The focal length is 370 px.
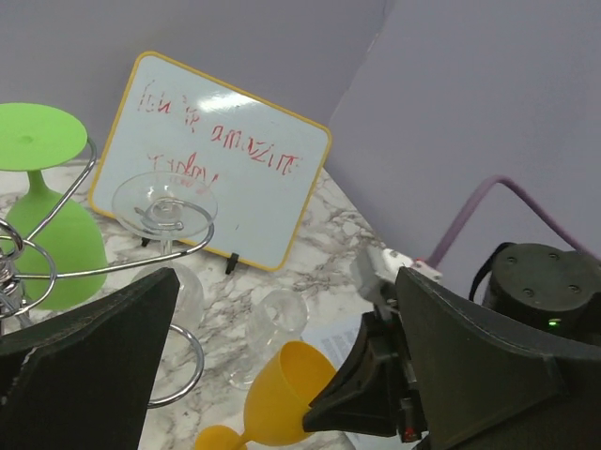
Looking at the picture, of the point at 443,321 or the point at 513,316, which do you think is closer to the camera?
the point at 443,321

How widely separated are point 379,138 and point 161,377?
725mm

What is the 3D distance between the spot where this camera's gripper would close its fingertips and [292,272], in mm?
586

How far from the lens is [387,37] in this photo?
2.829 ft

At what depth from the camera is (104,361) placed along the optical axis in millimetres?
95

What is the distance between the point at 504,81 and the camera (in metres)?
0.692

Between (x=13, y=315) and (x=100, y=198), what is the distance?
0.456 meters

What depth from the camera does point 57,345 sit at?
0.252 feet

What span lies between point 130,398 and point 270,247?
22.08 inches

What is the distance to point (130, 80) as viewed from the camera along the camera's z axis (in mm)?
589

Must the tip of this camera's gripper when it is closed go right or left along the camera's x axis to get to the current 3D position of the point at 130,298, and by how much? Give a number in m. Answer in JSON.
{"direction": "left", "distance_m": 0.045}

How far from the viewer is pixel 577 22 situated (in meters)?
0.596

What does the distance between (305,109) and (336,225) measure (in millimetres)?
314

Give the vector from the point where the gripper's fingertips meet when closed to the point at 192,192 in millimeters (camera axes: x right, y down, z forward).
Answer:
(-75, -46, 123)

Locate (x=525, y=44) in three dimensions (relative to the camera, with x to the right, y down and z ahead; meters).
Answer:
(0.400, -0.334, 0.655)

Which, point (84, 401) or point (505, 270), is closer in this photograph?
point (84, 401)

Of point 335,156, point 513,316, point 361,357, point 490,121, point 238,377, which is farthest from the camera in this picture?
point 335,156

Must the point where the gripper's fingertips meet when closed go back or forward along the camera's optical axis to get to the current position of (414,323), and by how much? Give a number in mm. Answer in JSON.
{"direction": "back", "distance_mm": 22}

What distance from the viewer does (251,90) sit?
0.799 metres

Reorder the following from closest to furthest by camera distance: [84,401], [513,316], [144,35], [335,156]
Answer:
[84,401]
[513,316]
[144,35]
[335,156]

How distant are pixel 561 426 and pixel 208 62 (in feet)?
2.479

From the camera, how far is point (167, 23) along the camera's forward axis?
595 millimetres

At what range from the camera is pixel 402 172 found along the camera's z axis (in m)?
0.901

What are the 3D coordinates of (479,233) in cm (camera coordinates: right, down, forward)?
(37.7, 0.9, 78.5)

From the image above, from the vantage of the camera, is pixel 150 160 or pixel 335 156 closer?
pixel 150 160

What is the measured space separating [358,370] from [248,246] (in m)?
0.400

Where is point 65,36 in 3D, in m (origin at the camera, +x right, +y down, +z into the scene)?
(-0.347, -0.282, 0.529)
